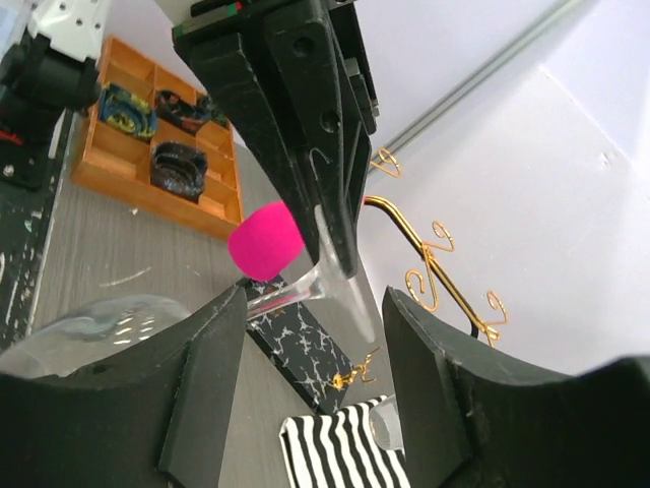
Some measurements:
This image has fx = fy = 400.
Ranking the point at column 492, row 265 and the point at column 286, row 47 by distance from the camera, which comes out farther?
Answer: the point at column 492, row 265
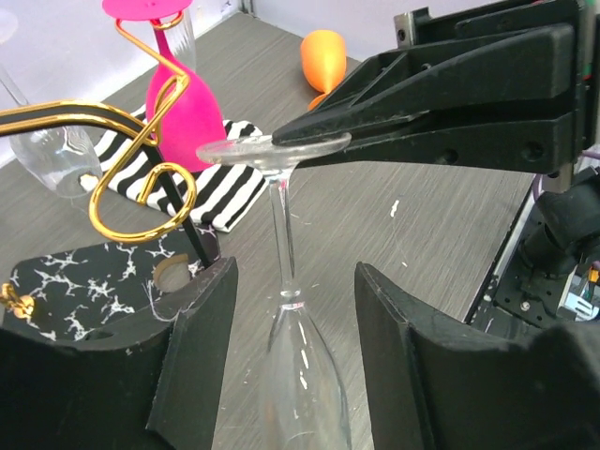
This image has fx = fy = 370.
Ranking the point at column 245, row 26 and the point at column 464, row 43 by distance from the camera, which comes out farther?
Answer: the point at column 245, row 26
